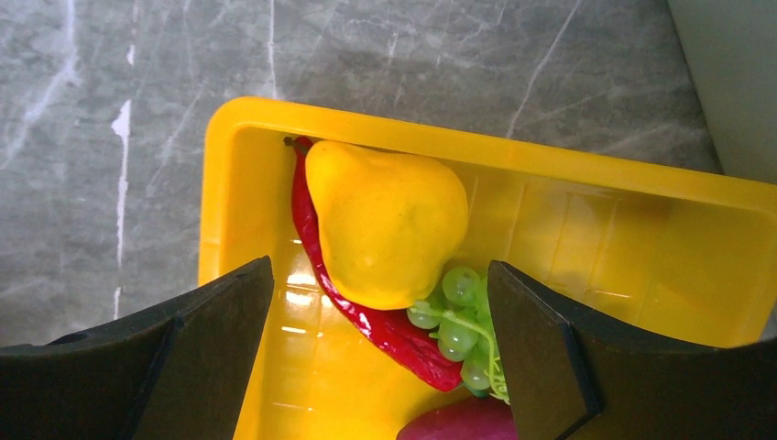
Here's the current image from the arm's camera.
What about the lemon at column 385, row 225, within 2 in of the jaw tips? -> yes
What about the chili pepper at column 389, row 337, within 5 in of the jaw tips? -> yes
